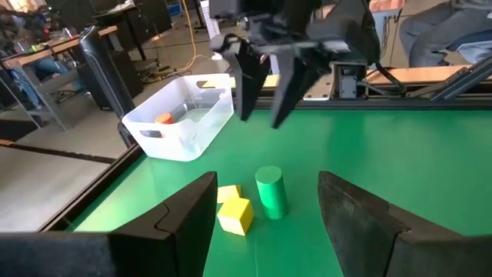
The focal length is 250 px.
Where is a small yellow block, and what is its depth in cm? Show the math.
Position in the image: (236, 215)
Endpoints: (231, 231), (240, 198)
Span in the image = √((240 − 231)² + (231 − 198)²) = 34 px
Real span ≈ 4.0 cm
Distance = focal length × real span / span in the image = 250 × 4.0 / 34 = 29.4 cm
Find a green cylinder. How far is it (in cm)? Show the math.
Position in the image: (269, 177)
Endpoints: (260, 195), (285, 190)
Span in the image = √((285 − 260)² + (195 − 190)²) = 25 px
Real span ≈ 2.8 cm
Distance = focal length × real span / span in the image = 250 × 2.8 / 25 = 28.0 cm
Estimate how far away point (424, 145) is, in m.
0.341
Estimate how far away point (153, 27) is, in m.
4.136
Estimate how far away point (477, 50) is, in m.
1.040
